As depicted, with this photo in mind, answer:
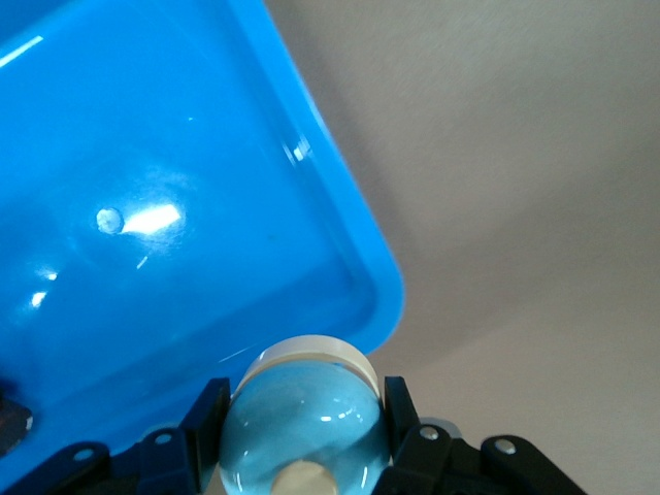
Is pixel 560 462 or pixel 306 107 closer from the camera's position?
pixel 306 107

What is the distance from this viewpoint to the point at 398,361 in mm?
252

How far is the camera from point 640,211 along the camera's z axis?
231mm

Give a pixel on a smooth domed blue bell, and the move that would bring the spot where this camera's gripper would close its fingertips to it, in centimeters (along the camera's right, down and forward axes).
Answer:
(303,428), offset (0.3, -0.8, -4.8)

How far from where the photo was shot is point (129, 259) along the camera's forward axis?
0.241 m

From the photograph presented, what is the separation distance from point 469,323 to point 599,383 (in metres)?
0.094

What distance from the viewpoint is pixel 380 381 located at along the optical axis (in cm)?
25.4

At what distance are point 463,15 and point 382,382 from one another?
21.9 cm

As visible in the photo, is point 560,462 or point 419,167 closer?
point 419,167

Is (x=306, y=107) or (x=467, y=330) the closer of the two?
(x=306, y=107)

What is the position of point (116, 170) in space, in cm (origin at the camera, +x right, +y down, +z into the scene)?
(-12.6, -4.6, 23.2)

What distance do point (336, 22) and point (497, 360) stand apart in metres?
0.222

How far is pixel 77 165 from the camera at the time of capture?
232mm

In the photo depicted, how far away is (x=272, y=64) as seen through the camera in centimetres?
19.3

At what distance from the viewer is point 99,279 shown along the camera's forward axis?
0.800 feet

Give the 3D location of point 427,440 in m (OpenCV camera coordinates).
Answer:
(0.026, 0.052, 0.108)

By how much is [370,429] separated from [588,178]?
0.650ft

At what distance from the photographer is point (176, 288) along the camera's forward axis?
0.243 metres
